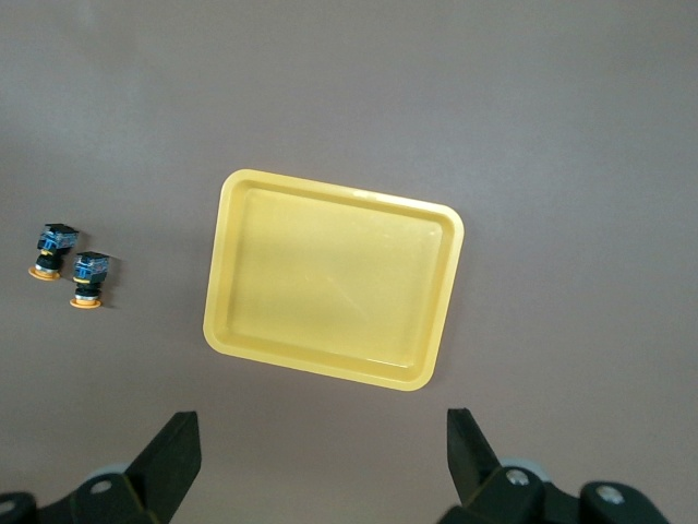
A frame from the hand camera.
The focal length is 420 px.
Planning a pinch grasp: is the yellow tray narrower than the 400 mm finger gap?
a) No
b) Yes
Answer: b
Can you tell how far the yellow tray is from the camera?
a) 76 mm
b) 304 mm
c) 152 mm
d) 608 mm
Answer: d
